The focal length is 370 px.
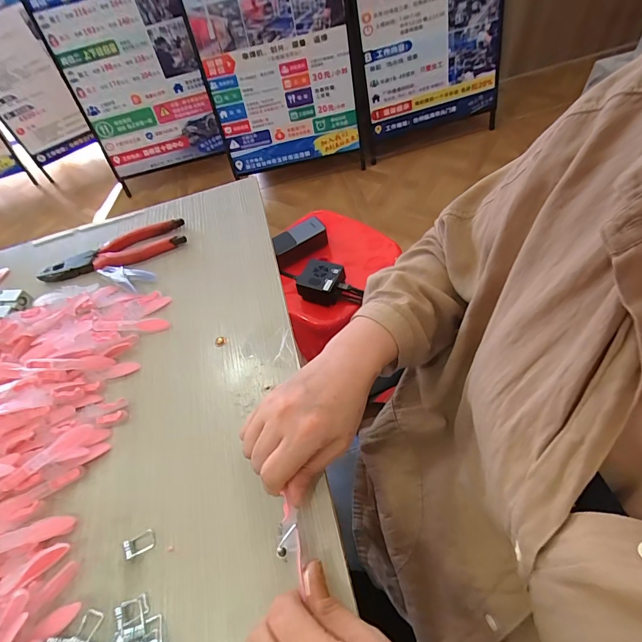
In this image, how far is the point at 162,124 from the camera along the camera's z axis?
5.926 feet

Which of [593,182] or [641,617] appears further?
[593,182]

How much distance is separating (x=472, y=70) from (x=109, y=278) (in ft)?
6.059

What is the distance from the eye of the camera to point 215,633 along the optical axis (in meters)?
0.256

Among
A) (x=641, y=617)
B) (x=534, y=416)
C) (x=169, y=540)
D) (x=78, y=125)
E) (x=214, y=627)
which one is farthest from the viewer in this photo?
(x=78, y=125)

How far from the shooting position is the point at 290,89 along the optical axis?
1.600 meters

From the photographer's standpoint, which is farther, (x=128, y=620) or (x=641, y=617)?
(x=128, y=620)

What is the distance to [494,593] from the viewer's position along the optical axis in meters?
0.290

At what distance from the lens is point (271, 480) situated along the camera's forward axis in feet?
0.844

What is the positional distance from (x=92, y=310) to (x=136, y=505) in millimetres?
229

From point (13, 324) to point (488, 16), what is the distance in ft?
6.536

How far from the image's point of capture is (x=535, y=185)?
25.1 cm

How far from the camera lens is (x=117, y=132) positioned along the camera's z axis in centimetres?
175.8

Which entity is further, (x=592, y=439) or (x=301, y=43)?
(x=301, y=43)

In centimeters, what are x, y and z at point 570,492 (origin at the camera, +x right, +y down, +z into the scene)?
(12.9, 8.9, 19.3)

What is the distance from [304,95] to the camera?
1.603 meters

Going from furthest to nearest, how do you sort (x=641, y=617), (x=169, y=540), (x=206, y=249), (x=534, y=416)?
(x=206, y=249)
(x=169, y=540)
(x=534, y=416)
(x=641, y=617)

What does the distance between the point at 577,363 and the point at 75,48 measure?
2301 millimetres

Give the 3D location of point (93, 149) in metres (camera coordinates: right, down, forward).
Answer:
(-1.324, -1.000, 2.171)

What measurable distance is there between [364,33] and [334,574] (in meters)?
1.877

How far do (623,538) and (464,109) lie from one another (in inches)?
81.37

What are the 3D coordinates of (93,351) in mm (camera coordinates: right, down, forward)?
(-234, 32, 383)

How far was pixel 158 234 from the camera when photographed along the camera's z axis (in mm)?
484
